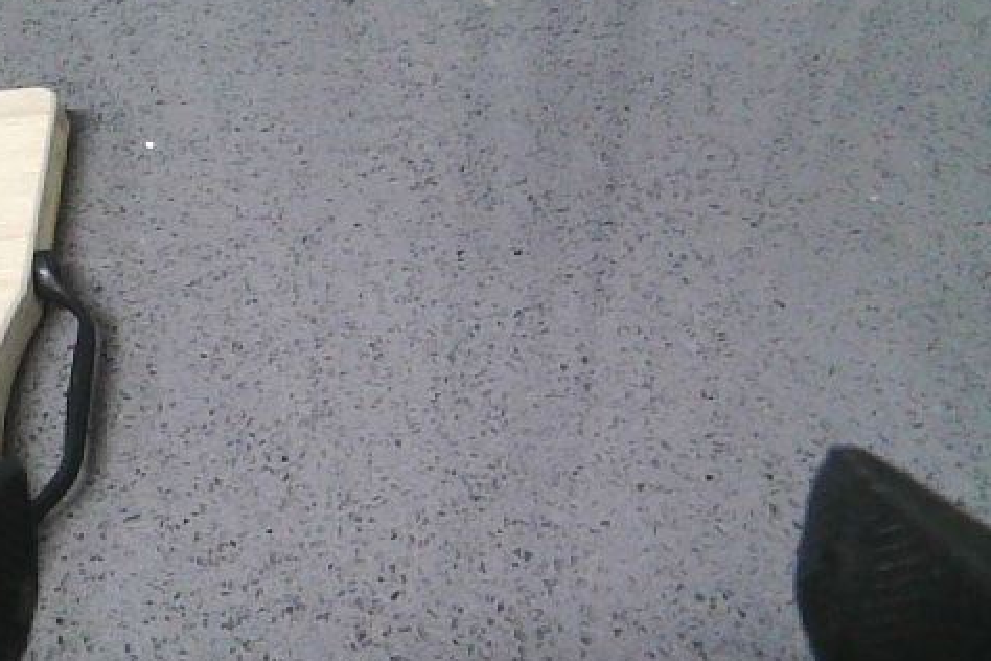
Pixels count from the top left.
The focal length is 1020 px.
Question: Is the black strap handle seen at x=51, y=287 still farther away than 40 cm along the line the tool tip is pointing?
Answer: No

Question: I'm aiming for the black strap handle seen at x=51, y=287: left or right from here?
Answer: Left

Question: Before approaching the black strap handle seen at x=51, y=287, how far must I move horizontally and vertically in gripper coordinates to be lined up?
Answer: Left 12.6 cm, down 6.3 cm

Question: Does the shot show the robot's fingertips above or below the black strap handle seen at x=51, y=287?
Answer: Below

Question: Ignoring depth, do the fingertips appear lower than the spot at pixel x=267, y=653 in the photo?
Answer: No

